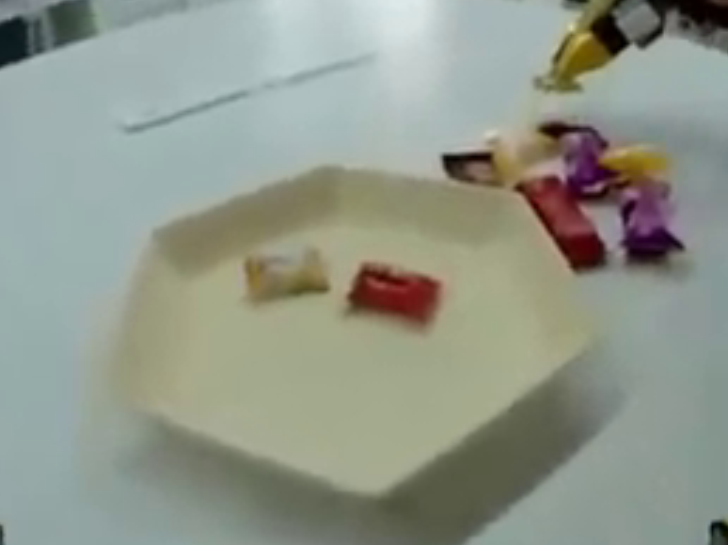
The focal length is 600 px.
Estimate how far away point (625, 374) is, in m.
0.242
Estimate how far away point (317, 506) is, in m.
0.202
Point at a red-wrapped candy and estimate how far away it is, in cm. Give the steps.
Pixel: (393, 292)
Edge pixels: (354, 283), (439, 303)
Span in the image = √((439 - 354)² + (303 - 283)²) = 87 px
Actual span ≈ 4.1 cm
Depth = focal length × actual span / span in the image = 600 × 4.1 / 87 = 28.3 cm
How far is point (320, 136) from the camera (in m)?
0.474
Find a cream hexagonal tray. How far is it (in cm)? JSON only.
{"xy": [272, 408], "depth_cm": 23.7}
